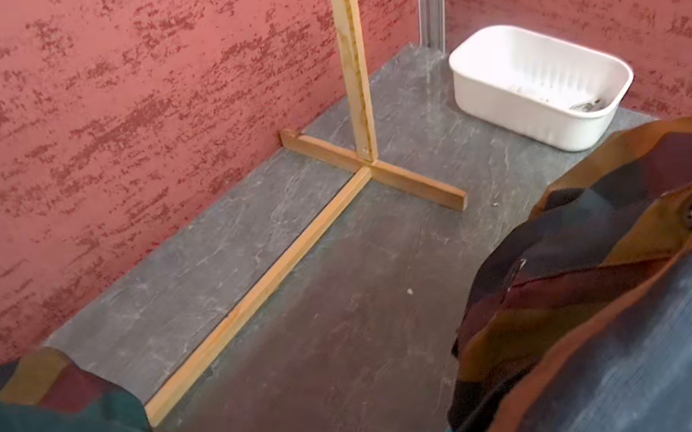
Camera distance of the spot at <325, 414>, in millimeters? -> 414 mm
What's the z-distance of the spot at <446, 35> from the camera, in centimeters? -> 88.9 cm
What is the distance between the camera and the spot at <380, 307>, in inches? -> 19.1 in
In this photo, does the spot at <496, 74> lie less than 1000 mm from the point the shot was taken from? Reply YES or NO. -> YES
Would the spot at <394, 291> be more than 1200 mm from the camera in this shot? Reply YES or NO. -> NO
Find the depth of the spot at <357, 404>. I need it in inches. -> 16.3 in
